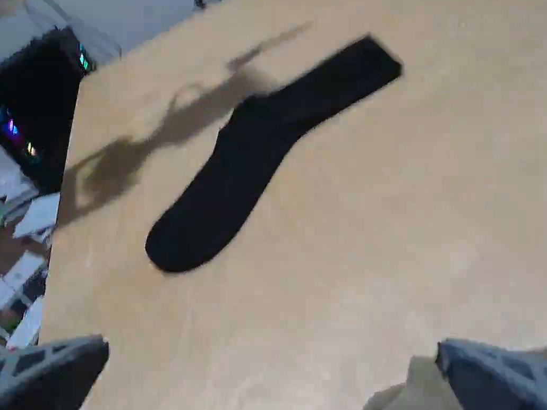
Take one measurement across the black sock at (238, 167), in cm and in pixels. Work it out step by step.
True size ≈ 28.5 cm
Edges: (149, 256), (372, 37)
Apparent size = √((372 − 149)² + (256 − 37)²) = 313 px
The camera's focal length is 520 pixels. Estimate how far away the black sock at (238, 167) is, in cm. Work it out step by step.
Distance = focal length × true size ÷ apparent size = 520 × 28.5 ÷ 313 = 47.3 cm
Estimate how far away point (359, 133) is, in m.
0.424
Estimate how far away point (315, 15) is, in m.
0.624
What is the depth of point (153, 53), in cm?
77.2
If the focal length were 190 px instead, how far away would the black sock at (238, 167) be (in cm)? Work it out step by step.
Distance = focal length × true size ÷ apparent size = 190 × 28.5 ÷ 313 = 17.3 cm
